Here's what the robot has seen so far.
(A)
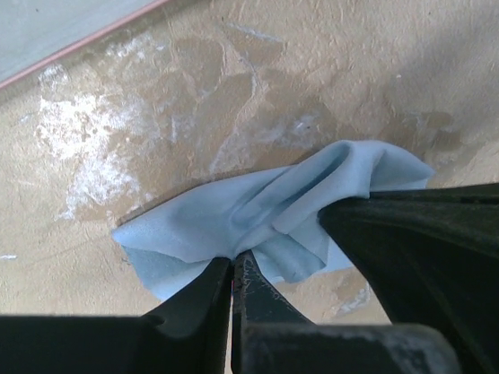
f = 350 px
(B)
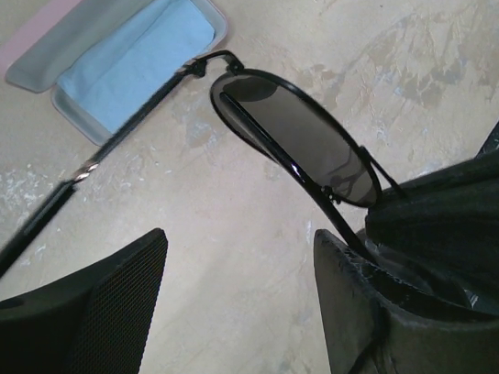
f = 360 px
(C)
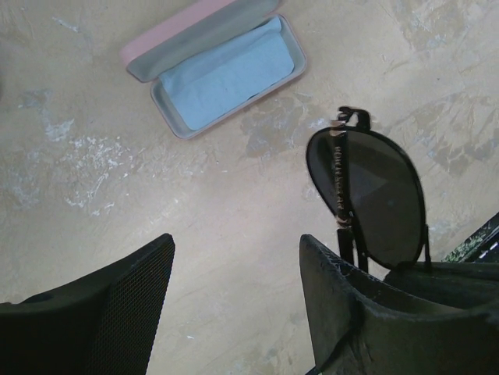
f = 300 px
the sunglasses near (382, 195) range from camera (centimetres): 11.3
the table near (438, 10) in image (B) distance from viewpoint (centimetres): 36.8
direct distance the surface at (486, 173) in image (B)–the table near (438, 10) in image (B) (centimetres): 36.3
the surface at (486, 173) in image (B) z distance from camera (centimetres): 8.9
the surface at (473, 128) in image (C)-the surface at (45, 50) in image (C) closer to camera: surface at (45, 50) in image (C)
